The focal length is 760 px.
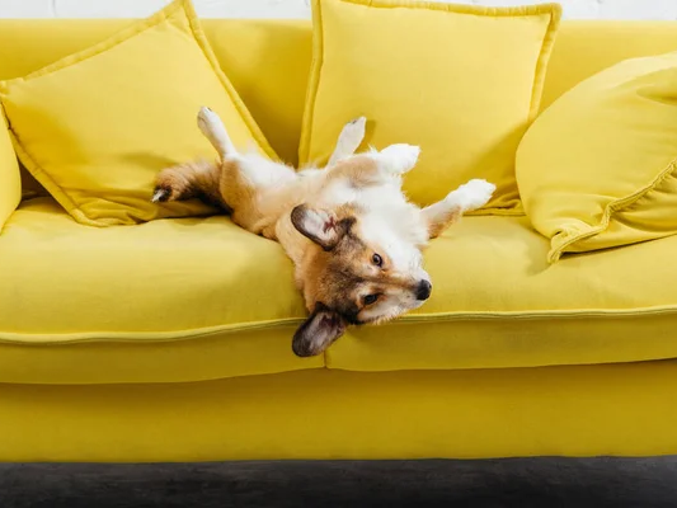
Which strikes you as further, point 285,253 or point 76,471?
point 76,471

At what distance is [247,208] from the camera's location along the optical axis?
1916mm

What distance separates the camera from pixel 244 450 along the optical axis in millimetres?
1591

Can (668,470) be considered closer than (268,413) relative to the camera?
No

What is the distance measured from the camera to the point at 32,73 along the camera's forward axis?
83.7 inches

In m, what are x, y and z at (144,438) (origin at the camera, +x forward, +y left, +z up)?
(1.58, 0.41, -0.39)

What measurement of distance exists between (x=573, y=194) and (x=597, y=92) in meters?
0.34

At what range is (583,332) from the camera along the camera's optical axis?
1.46m

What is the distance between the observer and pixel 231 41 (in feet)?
7.46

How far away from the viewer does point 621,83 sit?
1.79 meters

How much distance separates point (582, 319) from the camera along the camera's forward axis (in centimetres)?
145

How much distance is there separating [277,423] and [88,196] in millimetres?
850

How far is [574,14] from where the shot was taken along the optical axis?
103 inches

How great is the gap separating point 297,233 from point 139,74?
765mm

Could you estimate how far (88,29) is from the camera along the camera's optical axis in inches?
89.3

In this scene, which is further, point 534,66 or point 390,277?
point 534,66

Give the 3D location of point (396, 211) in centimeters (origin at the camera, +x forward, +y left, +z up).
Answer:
(175, -13, 10)

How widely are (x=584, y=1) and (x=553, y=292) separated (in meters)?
1.54

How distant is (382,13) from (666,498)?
148cm

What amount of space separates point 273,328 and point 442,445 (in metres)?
0.44

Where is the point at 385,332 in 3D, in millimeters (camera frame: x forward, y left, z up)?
(1472, -91, -152)
